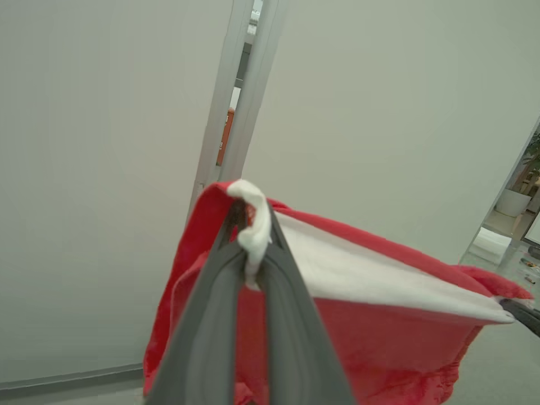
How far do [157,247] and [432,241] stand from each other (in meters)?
0.836

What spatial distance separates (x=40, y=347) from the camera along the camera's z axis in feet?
1.441

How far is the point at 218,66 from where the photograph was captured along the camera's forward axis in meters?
0.398

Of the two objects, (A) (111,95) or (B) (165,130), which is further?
(B) (165,130)

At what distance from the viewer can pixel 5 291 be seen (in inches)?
14.76

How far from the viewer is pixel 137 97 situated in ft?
1.184

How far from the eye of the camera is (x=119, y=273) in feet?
1.497

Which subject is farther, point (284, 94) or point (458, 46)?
point (458, 46)

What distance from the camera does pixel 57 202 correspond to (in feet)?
1.193

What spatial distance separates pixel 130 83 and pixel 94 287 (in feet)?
1.129

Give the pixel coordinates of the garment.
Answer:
[376, 314]

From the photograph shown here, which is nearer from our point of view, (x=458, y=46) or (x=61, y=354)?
(x=61, y=354)

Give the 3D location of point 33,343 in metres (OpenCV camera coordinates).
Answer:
(-0.411, 0.248, 0.431)

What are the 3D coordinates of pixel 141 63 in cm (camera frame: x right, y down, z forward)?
(-17.3, -18.9, 34.6)

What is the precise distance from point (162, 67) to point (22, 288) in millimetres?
404

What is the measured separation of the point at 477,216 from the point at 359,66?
0.775 m

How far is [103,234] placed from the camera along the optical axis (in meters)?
0.415

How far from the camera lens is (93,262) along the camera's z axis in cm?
42.5
